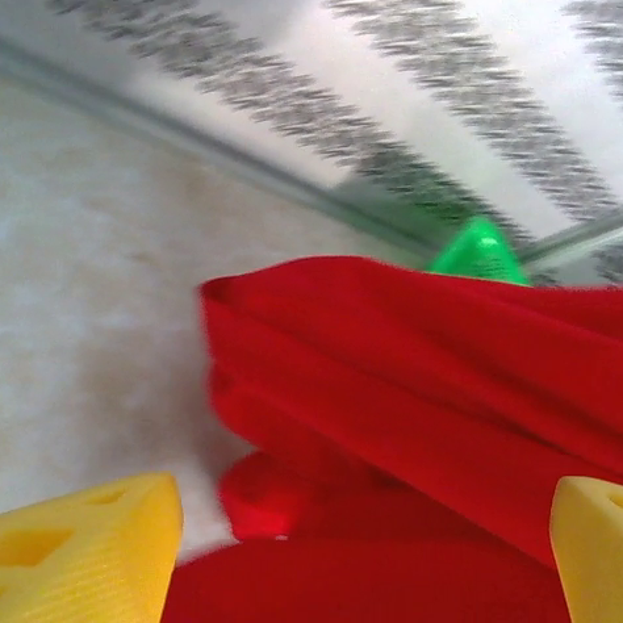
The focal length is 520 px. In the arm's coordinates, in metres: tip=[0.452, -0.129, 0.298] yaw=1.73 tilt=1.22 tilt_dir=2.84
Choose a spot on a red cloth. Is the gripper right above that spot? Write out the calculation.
Red cloth: at (476, 387)
Going straight down, the gripper lands: left of the picture
Gap right in the picture ≈ 0.091 m
Gap up in the picture ≈ 0.058 m
Picture right, in the arm's axes = (cos(yaw), sin(yaw)) = (cos(1.73), sin(1.73)) = (-0.159, 0.987)
Picture up, in the arm's axes = (-sin(yaw), cos(yaw)) = (-0.987, -0.159)
Move = gap right × picture right + gap up × picture up = 0.091 × (-0.159, 0.987) + 0.058 × (-0.987, -0.159) = (-0.072, 0.081) m
Target = tip + move = (0.452, -0.129) + (-0.072, 0.081) = (0.380, -0.048) m
Distance to move = √((-0.072)² + 0.081²) = 0.108 m
Lined up (within 0.02 m)? 0.108 ≥ 0.02, so no
